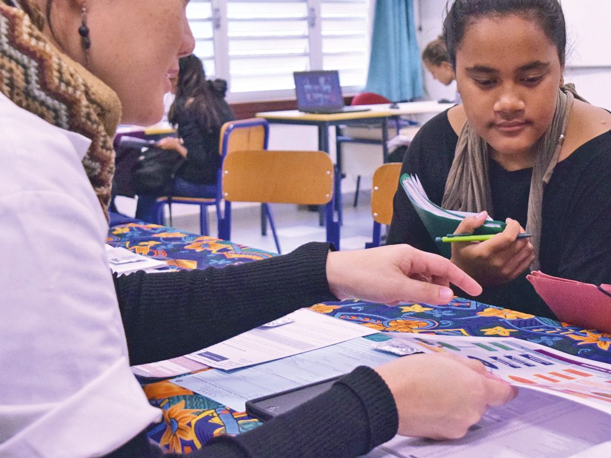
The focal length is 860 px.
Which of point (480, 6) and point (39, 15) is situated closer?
point (39, 15)

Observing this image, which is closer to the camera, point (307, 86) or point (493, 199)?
point (493, 199)

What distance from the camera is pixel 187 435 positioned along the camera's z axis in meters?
0.90

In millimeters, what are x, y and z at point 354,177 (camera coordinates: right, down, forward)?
(399, -411, 6918)

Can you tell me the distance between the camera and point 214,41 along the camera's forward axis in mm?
6285

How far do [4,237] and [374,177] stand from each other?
2.15m

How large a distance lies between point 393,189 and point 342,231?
307 centimetres

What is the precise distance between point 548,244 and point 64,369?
1.11 meters

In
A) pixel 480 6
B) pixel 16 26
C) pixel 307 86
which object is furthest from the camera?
pixel 307 86

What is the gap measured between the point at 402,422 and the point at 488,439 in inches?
3.4

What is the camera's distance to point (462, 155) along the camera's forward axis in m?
1.67

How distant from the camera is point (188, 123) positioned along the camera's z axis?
4.63 meters

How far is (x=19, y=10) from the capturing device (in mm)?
737

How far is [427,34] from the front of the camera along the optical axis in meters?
6.92

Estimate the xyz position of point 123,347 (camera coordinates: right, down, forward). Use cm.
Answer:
(-14, 9, 68)

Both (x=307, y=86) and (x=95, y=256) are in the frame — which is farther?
(x=307, y=86)

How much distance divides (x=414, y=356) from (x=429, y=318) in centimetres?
39

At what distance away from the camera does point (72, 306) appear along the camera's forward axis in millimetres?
630

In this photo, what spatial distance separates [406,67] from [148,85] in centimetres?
615

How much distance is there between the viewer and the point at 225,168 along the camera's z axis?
3.10 meters

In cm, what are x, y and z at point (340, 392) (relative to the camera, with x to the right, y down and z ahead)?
(3, 15, 78)

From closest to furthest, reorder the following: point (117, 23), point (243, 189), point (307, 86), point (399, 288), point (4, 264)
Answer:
point (4, 264) < point (117, 23) < point (399, 288) < point (243, 189) < point (307, 86)

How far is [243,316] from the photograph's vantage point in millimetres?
1127
